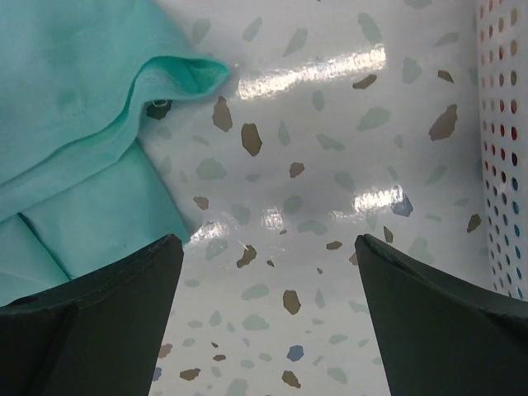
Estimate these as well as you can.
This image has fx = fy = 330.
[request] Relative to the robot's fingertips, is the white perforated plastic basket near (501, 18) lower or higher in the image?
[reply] Higher.
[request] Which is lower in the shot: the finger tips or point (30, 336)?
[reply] Point (30, 336).
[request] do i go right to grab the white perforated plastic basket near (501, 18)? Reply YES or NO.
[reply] YES.
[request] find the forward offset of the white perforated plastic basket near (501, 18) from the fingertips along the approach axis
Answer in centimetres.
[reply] ~6.5 cm.
